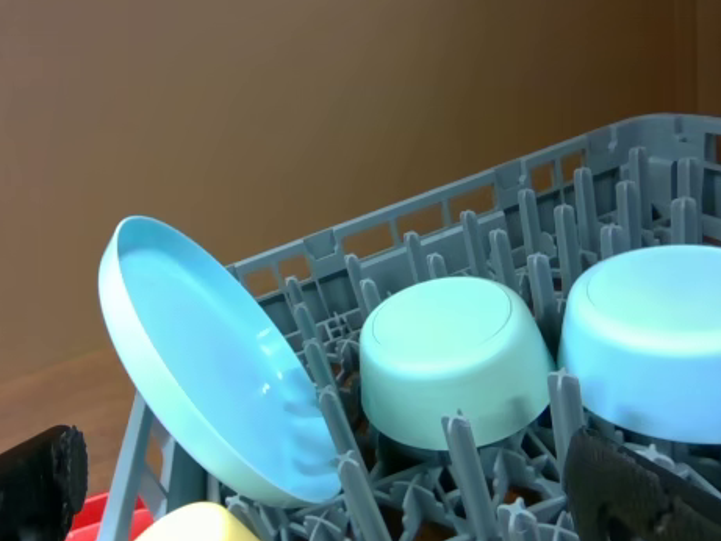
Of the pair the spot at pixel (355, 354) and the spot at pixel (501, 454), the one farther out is the spot at pixel (355, 354).
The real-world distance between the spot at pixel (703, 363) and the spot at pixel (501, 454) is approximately 10.5 cm.
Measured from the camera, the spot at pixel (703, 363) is 23.0 cm away.
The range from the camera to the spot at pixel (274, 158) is 57.3 cm.
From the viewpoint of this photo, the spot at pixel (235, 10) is 50.8 cm away.
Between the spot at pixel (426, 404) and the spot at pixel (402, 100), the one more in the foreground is the spot at pixel (426, 404).
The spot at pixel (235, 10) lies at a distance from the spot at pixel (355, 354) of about 37.0 cm.
